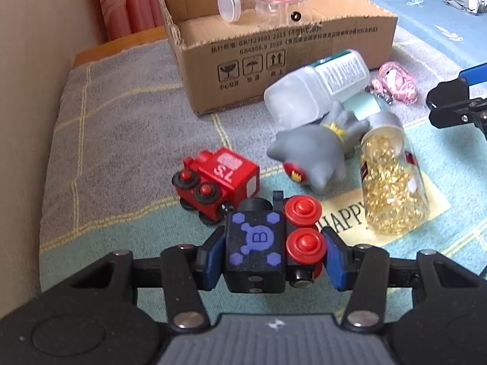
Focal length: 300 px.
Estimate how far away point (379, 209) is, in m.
0.19
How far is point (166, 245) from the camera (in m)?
0.19
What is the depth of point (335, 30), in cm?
27.9
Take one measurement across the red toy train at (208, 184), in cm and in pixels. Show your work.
Physical span ≈ 6.0 cm
Opposite edges: (181, 206), (244, 157)
Apparent span = sqrt((244 - 181)^2 + (206 - 157)^2) = 80 px
